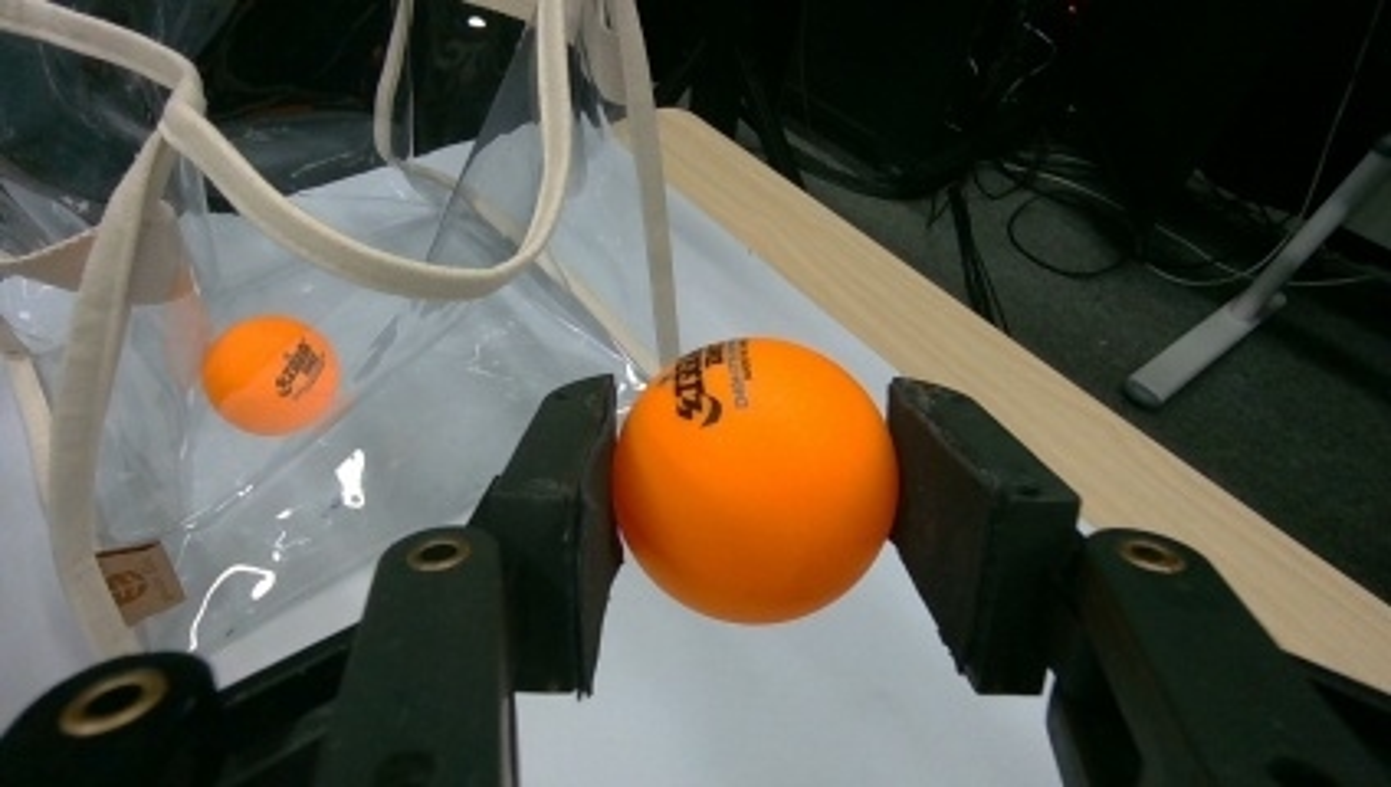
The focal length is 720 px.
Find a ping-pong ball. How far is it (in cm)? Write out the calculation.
Location: (267, 362)
Endpoints: (270, 316), (270, 434)
Apparent size = 434 − 316 = 118 px
Physical size ≈ 3.9 cm
Depth = focal length × physical size ÷ apparent size = 720 × 3.9 ÷ 118 = 23.8 cm
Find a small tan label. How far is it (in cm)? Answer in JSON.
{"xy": [136, 568], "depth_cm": 23.8}
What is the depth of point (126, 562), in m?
0.23
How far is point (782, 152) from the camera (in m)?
1.53
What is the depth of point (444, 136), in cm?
41.7
